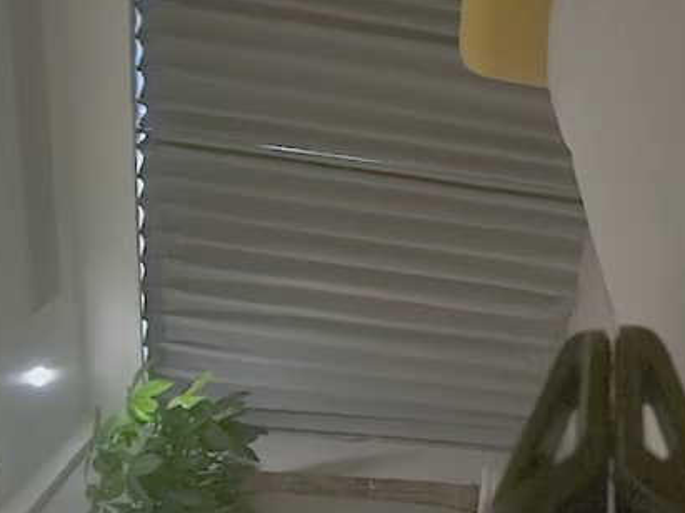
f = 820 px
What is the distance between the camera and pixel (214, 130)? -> 399 centimetres
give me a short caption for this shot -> Closed grey blinds and a green plant seen past a dark gripper.
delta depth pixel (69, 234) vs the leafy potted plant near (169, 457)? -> 64 centimetres
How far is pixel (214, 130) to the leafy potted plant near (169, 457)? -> 141 centimetres
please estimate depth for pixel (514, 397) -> 414 centimetres
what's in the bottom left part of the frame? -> It's a plant with green leaves.
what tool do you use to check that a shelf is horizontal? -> a spirit level
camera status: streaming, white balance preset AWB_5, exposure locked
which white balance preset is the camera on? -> The camera is on white balance preset AWB_5.
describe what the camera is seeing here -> A dim indoor view of closed grey slatted or pleated blinds, with a leafy green plant, pale surfaces at the sides, a partly visible yellow object and dark gripper fingers.
